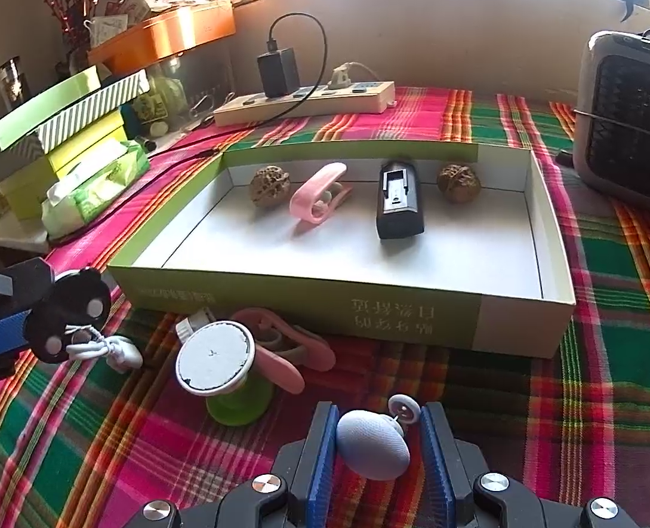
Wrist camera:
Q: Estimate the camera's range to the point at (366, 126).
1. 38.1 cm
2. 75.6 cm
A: 1
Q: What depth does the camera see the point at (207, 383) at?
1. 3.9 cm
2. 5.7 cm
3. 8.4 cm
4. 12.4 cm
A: 4
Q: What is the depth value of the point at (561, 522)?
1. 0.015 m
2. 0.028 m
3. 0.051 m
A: 3
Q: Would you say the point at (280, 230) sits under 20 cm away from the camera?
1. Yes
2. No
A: 2
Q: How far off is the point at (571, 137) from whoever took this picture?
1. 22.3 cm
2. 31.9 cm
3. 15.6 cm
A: 2
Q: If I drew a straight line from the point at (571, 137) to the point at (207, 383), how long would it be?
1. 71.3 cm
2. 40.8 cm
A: 2
